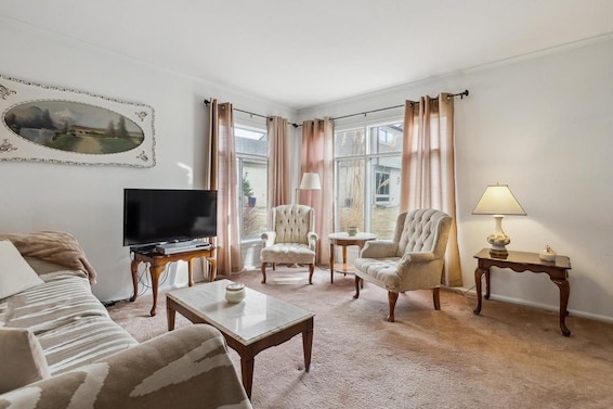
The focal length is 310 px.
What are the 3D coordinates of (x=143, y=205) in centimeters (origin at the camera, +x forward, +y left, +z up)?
(310, 163, -1)

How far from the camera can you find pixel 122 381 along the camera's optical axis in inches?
25.0

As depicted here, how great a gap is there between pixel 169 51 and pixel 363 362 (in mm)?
3365

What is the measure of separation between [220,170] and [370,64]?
7.43ft

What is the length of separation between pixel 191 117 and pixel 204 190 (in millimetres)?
989

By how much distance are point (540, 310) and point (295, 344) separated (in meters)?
2.49

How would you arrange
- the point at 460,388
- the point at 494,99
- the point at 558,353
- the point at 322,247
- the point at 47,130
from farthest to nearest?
the point at 322,247 > the point at 494,99 > the point at 47,130 > the point at 558,353 > the point at 460,388

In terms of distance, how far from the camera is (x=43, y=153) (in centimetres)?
279

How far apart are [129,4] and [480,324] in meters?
3.91

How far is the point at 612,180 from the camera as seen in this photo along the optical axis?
2.77 m

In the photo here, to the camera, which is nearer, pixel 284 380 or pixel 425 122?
pixel 284 380

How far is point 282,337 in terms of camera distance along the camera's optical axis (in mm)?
1776

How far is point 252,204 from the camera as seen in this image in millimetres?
4806

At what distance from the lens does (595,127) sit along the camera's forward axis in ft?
9.30

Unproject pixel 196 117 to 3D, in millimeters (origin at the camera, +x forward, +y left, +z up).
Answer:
(3920, 1395, 1103)

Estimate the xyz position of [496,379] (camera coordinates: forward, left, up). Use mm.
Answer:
(1916, -1185, -1086)

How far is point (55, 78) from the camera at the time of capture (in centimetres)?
287

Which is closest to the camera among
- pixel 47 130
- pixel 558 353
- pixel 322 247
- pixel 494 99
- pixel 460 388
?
pixel 460 388

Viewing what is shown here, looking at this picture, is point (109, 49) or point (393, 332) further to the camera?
point (109, 49)

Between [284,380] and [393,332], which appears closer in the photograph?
[284,380]

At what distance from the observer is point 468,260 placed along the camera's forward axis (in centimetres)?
357

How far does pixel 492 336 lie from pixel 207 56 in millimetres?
3757

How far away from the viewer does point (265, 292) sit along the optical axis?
3.56m
